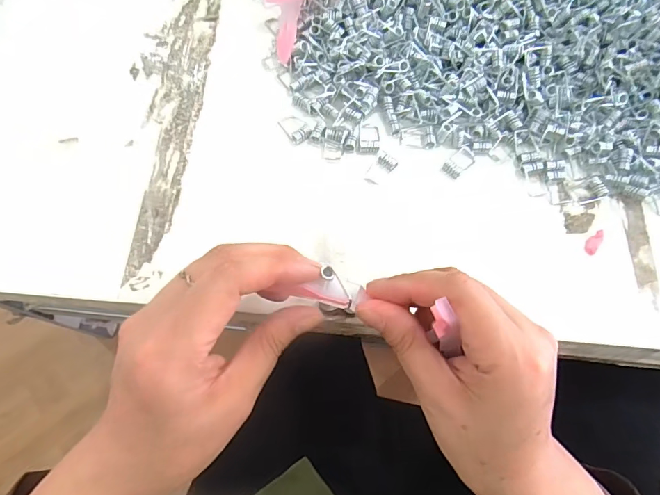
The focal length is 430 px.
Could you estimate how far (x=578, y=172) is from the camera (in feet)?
0.93

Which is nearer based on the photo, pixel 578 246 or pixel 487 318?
pixel 487 318

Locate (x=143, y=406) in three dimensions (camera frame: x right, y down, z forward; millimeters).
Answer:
(-72, 62, 170)

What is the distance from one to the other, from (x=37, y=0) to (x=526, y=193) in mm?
387

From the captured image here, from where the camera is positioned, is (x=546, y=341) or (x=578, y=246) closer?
(x=546, y=341)

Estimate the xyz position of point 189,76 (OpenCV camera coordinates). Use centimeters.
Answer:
(-10.0, -12.2, 31.2)

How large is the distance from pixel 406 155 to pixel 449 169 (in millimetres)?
30

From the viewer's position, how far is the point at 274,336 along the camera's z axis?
8.02 inches

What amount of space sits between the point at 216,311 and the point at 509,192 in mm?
202

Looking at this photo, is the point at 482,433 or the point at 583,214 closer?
the point at 482,433

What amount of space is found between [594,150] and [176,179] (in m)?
0.27

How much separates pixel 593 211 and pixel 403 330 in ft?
0.56

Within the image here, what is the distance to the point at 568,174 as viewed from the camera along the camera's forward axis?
0.28m

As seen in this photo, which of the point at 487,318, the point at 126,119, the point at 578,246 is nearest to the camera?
the point at 487,318

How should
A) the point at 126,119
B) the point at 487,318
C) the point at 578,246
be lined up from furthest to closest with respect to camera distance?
1. the point at 126,119
2. the point at 578,246
3. the point at 487,318

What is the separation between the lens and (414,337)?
0.638ft

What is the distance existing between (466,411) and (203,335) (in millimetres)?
114

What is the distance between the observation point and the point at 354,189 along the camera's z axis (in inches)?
11.00

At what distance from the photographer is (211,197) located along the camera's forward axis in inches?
10.88

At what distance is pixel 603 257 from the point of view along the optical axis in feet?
0.85

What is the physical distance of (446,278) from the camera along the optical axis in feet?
0.60

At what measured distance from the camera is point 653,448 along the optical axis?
12.48 inches

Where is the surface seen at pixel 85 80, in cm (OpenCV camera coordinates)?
(-17.0, -11.7, 30.9)
